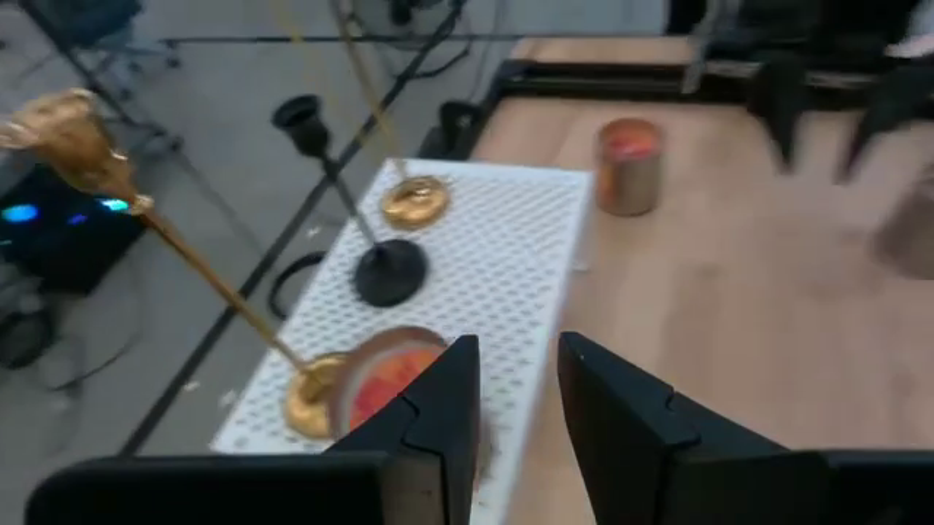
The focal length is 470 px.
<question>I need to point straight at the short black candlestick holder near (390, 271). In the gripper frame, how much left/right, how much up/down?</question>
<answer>Left: 77 millimeters, down: 81 millimeters</answer>
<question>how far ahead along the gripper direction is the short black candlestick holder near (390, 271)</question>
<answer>About 268 millimeters</answer>
